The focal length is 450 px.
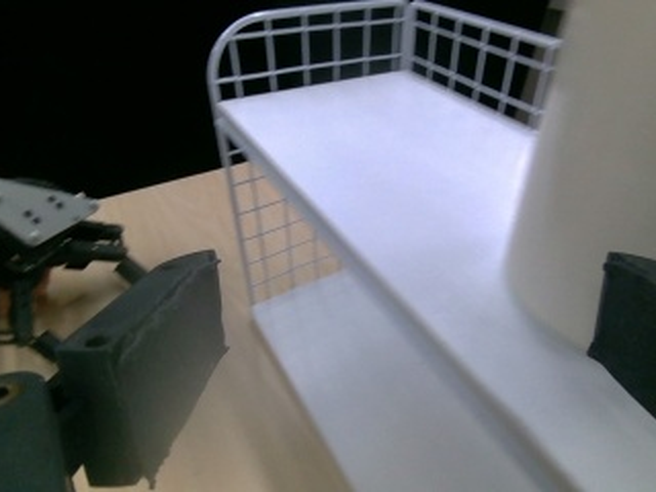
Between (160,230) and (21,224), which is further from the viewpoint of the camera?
(160,230)

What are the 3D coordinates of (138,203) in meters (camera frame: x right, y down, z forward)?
(-0.238, -0.053, 0.585)

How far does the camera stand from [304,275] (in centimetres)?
46.1

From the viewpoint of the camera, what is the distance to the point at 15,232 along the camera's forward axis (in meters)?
0.336

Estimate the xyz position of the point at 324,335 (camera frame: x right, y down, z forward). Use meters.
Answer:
(-0.002, 0.076, 0.385)

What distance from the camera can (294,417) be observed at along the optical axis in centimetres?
34.2

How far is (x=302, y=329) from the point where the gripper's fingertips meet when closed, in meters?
0.291

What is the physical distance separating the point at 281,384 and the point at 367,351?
75mm

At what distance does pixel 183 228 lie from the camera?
0.540m

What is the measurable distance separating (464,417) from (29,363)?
0.352m

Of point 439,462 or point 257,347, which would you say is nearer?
point 439,462

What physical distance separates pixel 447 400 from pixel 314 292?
0.523 ft

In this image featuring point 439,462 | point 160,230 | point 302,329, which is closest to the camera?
point 439,462

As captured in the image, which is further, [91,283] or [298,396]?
[91,283]

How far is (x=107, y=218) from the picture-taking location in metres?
0.562

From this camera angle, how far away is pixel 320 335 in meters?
0.385

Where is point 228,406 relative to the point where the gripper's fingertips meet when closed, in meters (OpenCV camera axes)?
(-0.095, 0.118, 0.241)

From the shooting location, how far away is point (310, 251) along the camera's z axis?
0.495m

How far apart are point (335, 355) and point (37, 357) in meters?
0.248

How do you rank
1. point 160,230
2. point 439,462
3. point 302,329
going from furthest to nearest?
point 160,230
point 302,329
point 439,462

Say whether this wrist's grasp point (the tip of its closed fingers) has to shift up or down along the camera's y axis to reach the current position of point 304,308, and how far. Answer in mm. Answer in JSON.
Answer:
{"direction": "down", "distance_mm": 50}

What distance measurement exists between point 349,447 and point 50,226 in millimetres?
275

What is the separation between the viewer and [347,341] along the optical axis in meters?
0.378

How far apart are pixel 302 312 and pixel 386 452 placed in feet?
0.481

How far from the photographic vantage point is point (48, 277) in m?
0.430

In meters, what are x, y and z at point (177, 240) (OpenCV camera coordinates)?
(-0.169, -0.006, 0.522)

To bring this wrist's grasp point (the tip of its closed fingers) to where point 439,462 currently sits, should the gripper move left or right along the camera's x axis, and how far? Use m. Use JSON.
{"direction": "right", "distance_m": 0.057}
